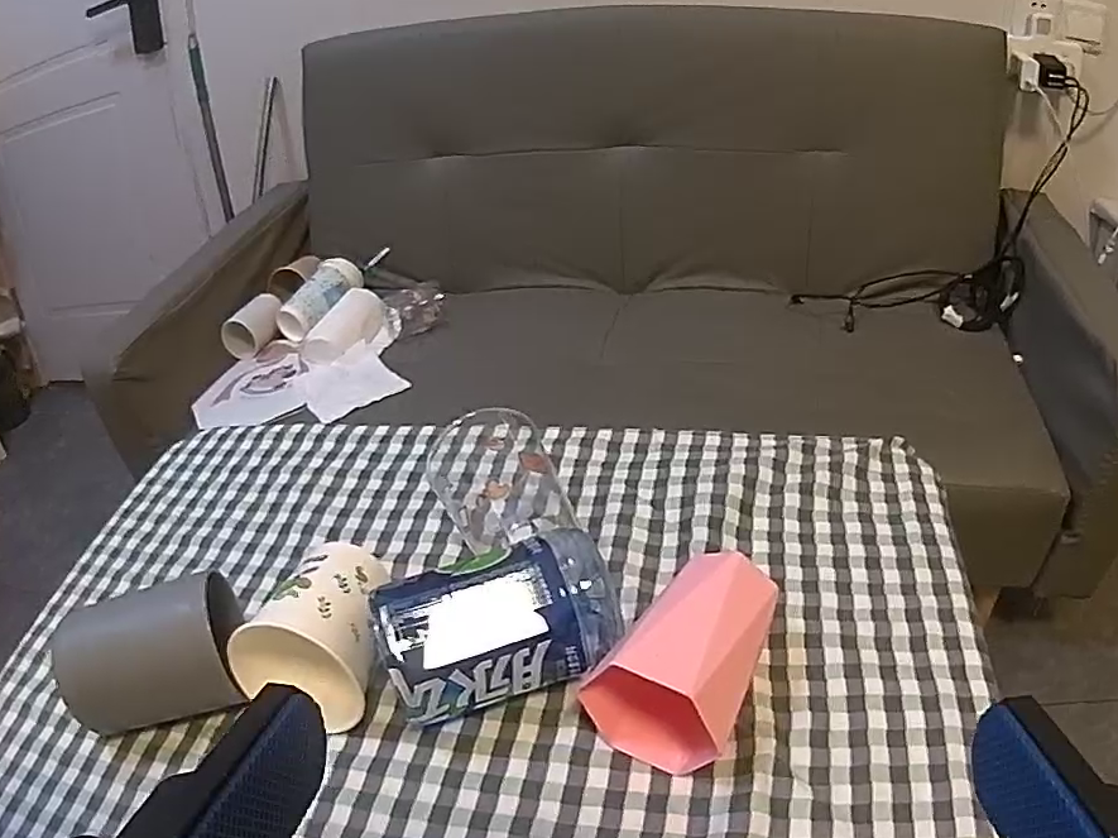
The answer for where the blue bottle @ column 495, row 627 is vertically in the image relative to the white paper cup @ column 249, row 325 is down.
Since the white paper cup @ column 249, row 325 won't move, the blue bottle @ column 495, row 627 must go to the left in the image to meet it.
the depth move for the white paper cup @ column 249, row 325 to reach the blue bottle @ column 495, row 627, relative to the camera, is closer
